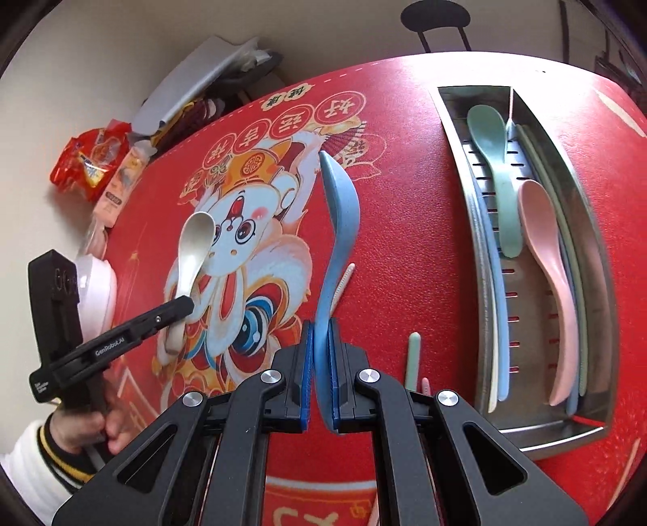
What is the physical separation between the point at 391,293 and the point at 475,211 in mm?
77

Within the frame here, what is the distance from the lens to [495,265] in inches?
5.28

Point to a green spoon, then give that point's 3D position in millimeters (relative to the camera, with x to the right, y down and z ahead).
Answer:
[491,133], at (149, -116, 154)

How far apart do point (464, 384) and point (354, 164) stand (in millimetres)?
204

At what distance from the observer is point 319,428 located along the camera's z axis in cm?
14.6

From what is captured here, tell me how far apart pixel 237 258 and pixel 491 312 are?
0.219 m

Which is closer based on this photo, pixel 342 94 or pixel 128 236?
pixel 342 94

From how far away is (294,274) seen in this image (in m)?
0.203

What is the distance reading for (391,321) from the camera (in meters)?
0.156

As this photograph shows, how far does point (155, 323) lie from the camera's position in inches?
6.92

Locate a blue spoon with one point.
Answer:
(335, 210)

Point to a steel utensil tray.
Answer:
[586, 425]

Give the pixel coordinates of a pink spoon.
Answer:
(542,226)

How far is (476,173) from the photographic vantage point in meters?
0.164

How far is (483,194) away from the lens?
0.512 feet

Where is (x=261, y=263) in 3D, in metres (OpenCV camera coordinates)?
(-0.052, -0.005, 0.223)

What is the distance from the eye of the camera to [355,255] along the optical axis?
0.610 ft

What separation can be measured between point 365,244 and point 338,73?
0.336 metres

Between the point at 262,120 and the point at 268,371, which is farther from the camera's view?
the point at 262,120

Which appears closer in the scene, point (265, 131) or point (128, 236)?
point (265, 131)

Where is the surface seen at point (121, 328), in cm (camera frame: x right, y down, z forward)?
(-14.3, 4.3, 13.5)
